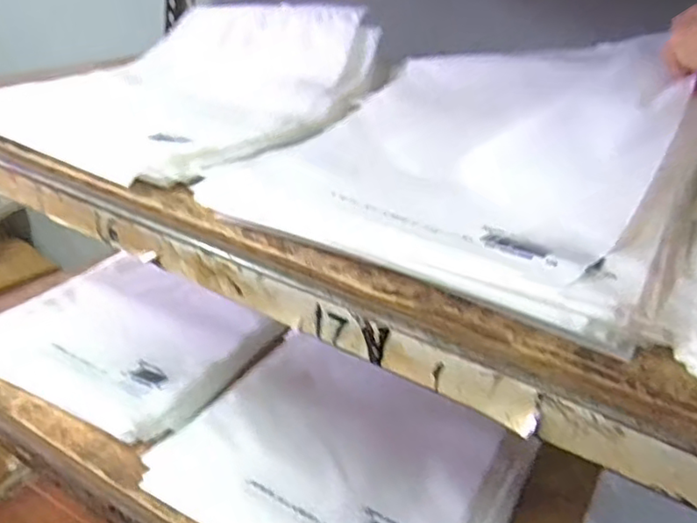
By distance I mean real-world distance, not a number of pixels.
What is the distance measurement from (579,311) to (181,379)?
0.535 metres

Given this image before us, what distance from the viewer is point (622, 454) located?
32.2cm

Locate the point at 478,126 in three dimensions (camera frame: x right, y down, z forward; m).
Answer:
(0.126, -0.131, 0.609)

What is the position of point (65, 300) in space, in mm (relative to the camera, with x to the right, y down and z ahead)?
(-407, 56, 871)

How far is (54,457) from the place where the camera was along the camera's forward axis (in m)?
0.648

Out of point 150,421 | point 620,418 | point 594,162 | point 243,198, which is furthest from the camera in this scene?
point 150,421

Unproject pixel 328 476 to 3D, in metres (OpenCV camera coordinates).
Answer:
(-0.022, 0.231, 0.658)

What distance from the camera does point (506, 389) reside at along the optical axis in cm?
34.8

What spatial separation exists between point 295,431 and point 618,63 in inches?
20.06

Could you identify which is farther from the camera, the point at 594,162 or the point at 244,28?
the point at 244,28

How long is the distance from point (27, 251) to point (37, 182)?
0.978 metres

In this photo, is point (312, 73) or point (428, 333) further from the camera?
point (312, 73)

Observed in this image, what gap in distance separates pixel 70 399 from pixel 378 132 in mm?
473

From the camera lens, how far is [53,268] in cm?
137.9

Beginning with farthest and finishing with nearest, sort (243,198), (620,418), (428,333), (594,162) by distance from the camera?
(594,162), (243,198), (428,333), (620,418)

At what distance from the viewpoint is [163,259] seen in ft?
1.540

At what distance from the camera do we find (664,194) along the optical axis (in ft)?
1.580

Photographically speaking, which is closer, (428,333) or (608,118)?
(428,333)

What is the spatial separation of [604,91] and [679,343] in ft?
1.025

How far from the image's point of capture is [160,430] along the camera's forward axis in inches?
27.06

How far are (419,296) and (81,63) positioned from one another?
1525 millimetres

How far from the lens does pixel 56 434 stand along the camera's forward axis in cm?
67.0

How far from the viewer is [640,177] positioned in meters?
0.489
